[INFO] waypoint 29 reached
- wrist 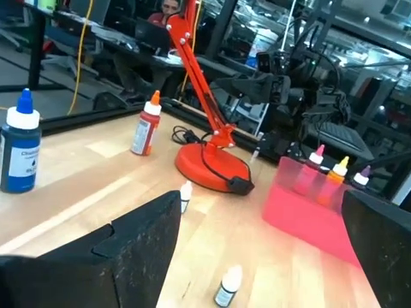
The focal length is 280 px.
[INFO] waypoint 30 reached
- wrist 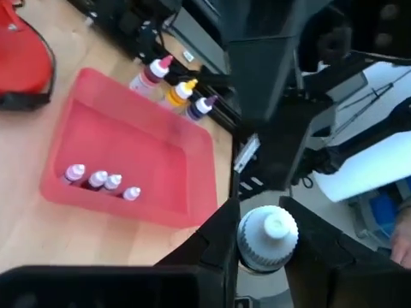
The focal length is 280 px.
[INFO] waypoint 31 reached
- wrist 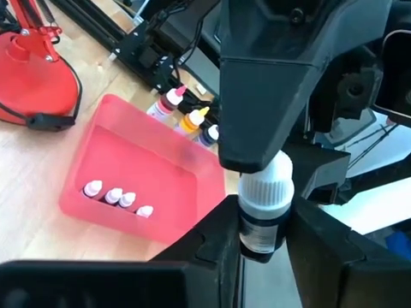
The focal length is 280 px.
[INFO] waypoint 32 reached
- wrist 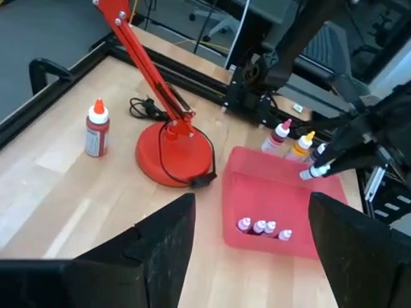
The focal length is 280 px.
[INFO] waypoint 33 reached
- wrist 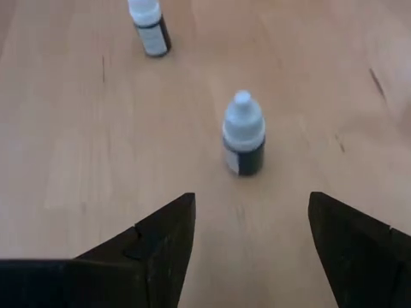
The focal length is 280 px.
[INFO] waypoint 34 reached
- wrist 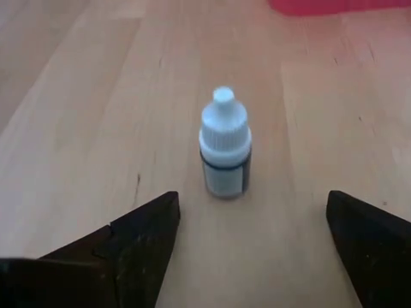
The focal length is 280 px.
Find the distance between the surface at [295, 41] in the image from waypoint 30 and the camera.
11.5 cm
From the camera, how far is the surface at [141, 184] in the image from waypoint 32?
49.9 cm
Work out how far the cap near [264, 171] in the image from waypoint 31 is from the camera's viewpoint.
7.9 cm
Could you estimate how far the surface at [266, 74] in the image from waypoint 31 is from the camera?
8.4 cm
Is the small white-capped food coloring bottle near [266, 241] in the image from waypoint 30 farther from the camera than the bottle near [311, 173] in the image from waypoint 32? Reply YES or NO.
NO
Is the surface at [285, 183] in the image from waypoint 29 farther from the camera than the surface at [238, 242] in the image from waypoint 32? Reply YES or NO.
YES
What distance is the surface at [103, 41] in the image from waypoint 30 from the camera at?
55.0 cm
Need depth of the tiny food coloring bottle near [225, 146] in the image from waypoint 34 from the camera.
8.7 cm
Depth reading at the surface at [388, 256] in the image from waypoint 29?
6.9 cm
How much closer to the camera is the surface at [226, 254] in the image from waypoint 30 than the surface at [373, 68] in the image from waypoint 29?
308.8 cm
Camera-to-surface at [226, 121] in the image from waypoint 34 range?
8.3 cm
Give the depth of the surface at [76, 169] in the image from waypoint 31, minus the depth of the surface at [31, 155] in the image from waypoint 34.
21.6 cm
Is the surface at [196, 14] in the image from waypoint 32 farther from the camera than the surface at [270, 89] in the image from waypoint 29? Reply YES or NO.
YES
